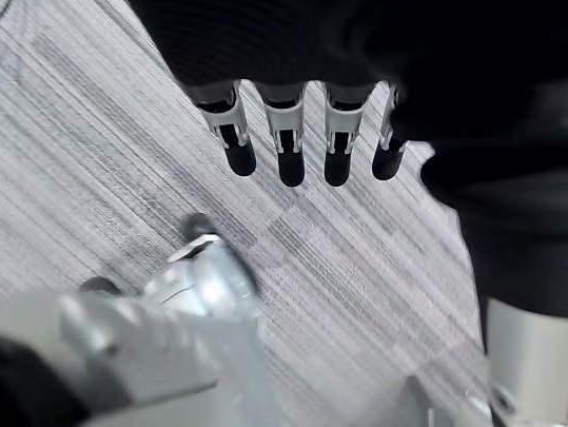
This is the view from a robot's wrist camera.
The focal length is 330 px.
Q: Give me the range from the camera to the spot at (122,391).
A: Roughly 15 cm.
Q: Give me the range from the camera to the spot at (354,160).
A: Roughly 58 cm.
Q: Give me the range from the camera to the spot at (34,50).
A: Roughly 53 cm.
Q: Give me the range from the camera to the spot at (285,127).
A: Roughly 16 cm.
Q: Give me the range from the camera to the spot at (133,116).
A: Roughly 55 cm.
Q: Give me the range from the camera to the spot at (373,209).
A: Roughly 59 cm.
Q: quick q: the spot at (82,15) under 30 cm from the cam?
A: no
